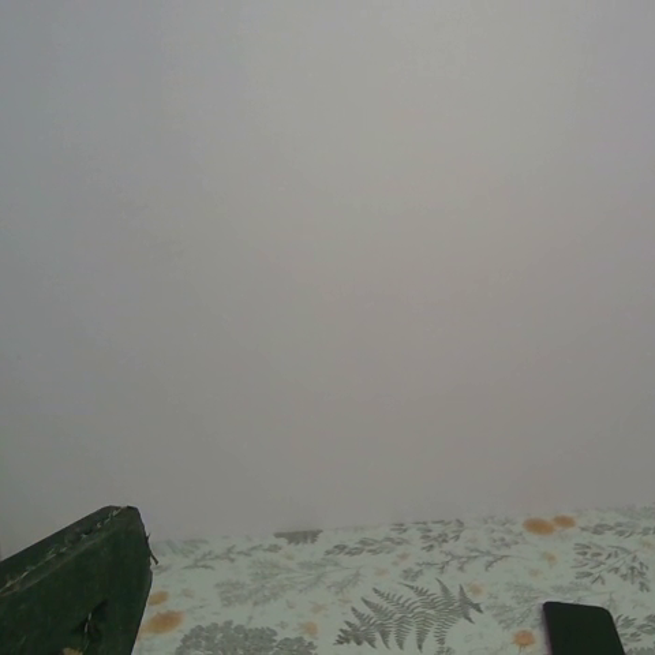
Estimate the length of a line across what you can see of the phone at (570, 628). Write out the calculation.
Actual span: about 7.1 cm
Edge pixels: (546, 628), (616, 628)
Span in pixels = 616 - 546 = 70 px
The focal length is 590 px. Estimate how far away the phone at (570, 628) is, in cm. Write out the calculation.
Distance = focal length * actual span / span in pixels = 590 * 7.1 / 70 = 59.8 cm
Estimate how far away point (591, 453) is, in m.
0.80
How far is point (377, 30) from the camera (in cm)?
60.7
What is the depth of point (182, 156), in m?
0.60
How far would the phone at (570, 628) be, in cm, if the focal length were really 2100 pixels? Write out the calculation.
Distance = focal length * actual span / span in pixels = 2100 * 7.1 / 70 = 213.0 cm
